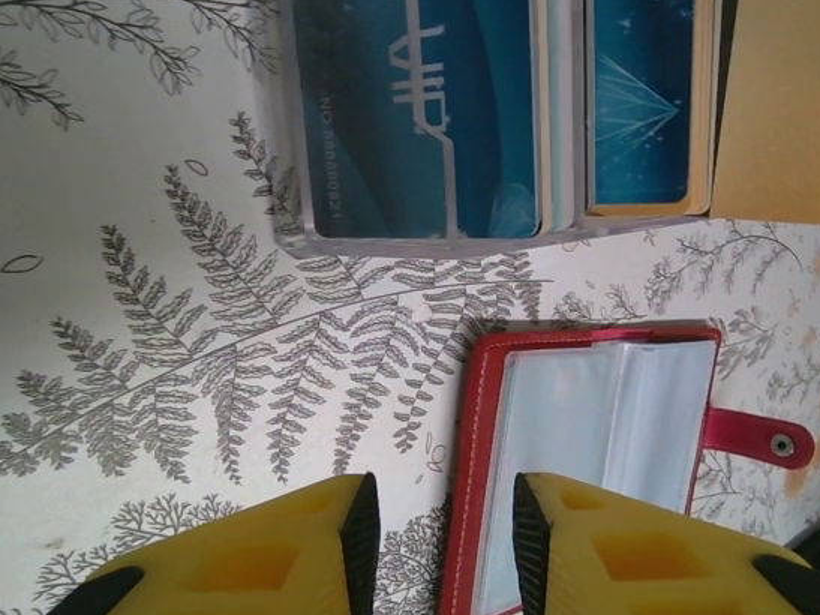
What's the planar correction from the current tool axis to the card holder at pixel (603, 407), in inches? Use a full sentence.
Aligning the claw with the card holder at pixel (603, 407) in gripper coordinates takes 2.4 in right and 2.6 in down.
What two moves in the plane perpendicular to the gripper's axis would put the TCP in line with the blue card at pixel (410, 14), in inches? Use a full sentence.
The sideways and vertical offset from the gripper's axis to the blue card at pixel (410, 14) is 0.3 in left and 2.7 in up.
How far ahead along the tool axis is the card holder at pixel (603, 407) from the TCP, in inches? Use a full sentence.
Projected onto the approach axis, the distance from the fingertips to the card holder at pixel (603, 407) comes to 4.3 in.
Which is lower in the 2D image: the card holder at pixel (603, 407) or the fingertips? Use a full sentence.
In the 2D image, the fingertips appear lower than the card holder at pixel (603, 407).
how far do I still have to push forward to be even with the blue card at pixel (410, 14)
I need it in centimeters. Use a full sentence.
Along the gripper's pointing direction, the blue card at pixel (410, 14) lies ahead of the fingertips by 5.3 cm.
